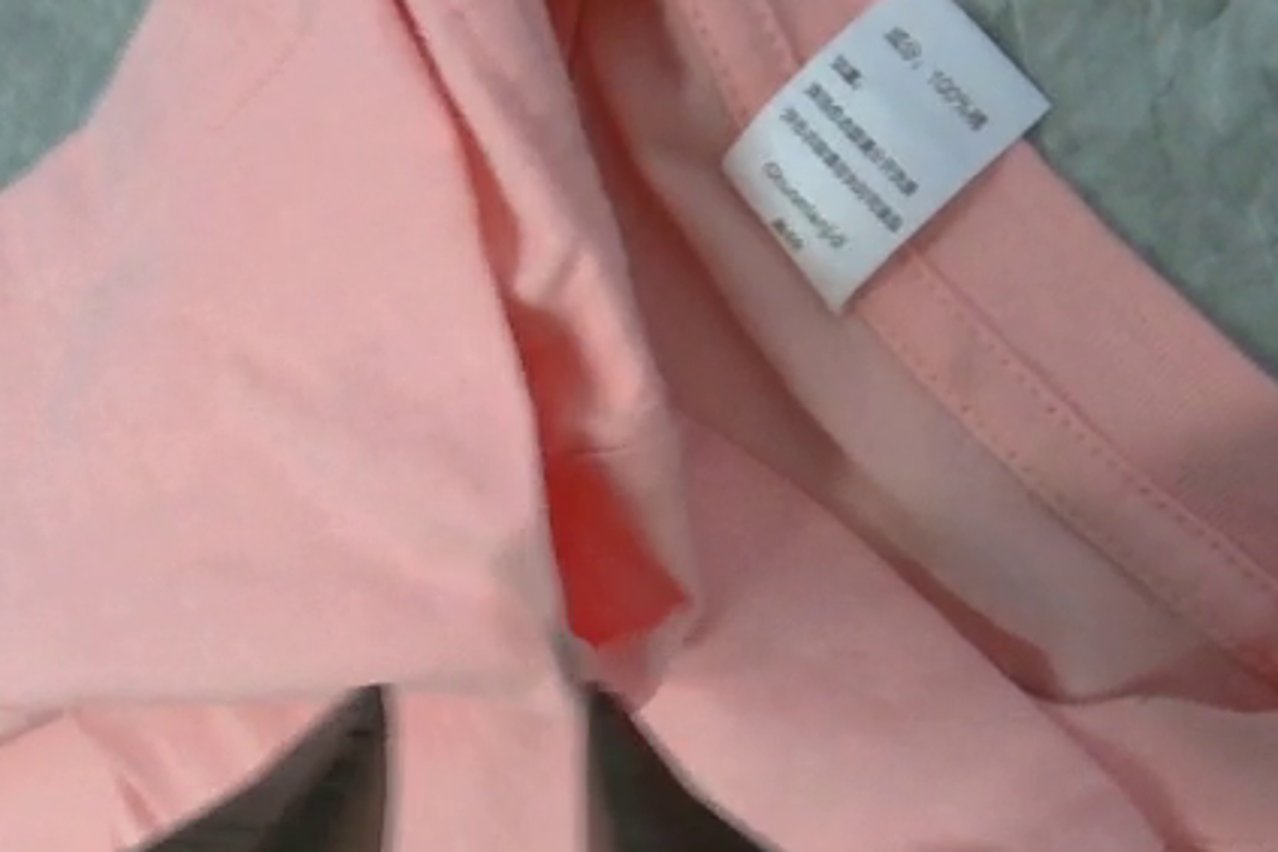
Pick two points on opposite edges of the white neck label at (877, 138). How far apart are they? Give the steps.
Actual size ≈ 2.5 cm
Opposite edges: (805, 64), (943, 207)
Apparent size = √((943 - 805)² + (207 - 64)²) = 199 px
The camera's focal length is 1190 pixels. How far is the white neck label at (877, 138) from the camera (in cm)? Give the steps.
Distance = focal length · actual size / apparent size = 1190 · 2.5 / 199 = 14.9 cm
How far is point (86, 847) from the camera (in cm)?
29.6
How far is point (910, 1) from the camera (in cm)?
14.6
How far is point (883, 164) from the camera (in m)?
0.147
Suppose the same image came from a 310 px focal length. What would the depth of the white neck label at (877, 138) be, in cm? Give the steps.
Distance = focal length · actual size / apparent size = 310 · 2.5 / 199 = 3.9 cm
